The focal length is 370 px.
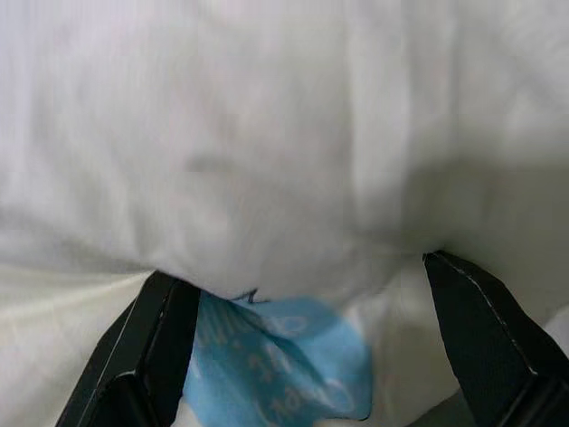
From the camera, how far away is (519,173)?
88 mm

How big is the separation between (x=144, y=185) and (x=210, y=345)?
0.053 meters

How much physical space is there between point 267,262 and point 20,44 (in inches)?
2.66

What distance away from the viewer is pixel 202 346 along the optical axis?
0.105 m

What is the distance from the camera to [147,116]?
71 mm

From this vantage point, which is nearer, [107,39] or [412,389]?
[107,39]

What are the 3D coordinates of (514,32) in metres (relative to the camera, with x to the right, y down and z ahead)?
(0.049, -0.039, 0.077)

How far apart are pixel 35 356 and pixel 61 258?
0.035m

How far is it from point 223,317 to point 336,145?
5.9cm

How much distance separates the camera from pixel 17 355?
0.102 meters

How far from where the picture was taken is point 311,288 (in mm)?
99

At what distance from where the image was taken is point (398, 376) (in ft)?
0.396

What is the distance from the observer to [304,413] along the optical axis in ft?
0.385

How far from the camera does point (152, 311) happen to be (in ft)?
0.255

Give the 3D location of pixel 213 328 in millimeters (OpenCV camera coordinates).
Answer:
(-20, 33, 104)

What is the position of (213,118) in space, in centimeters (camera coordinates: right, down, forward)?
(-1.4, -1.8, 7.1)

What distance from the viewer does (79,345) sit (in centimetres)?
10.2

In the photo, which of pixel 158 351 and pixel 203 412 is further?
pixel 203 412

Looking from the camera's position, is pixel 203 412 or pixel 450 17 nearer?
pixel 450 17

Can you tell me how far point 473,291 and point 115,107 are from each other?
8.9cm

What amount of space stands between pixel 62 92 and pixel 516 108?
3.84 inches
